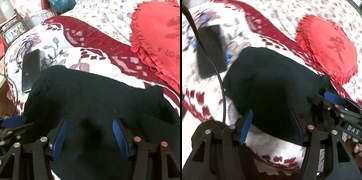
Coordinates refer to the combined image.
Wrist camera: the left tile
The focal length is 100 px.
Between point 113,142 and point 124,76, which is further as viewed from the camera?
point 124,76

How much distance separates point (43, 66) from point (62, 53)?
0.292 ft

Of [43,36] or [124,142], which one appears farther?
[43,36]

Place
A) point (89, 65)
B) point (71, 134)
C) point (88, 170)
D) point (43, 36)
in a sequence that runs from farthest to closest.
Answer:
point (43, 36)
point (89, 65)
point (71, 134)
point (88, 170)

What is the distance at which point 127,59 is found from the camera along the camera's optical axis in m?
0.243

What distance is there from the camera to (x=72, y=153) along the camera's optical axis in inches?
4.97

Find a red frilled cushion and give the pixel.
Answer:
(171, 44)

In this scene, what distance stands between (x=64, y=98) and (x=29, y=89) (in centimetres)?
17.6

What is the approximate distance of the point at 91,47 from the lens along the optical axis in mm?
337

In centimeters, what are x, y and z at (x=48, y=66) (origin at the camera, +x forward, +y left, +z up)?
(33.0, 15.3, 9.0)

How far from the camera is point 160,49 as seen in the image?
7.25 inches

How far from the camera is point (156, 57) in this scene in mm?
204

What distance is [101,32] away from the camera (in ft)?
1.175

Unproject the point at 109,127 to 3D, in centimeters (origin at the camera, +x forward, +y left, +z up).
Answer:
(13.9, -3.0, -5.8)

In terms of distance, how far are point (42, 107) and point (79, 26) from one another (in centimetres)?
36.8

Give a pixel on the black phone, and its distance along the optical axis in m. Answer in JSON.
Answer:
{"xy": [30, 70], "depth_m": 0.287}

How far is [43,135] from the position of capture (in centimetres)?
13.7

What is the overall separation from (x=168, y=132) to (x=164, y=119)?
0.025 meters

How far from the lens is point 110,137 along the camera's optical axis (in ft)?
0.431

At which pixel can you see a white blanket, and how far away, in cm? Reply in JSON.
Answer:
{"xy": [63, 47], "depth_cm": 34.6}
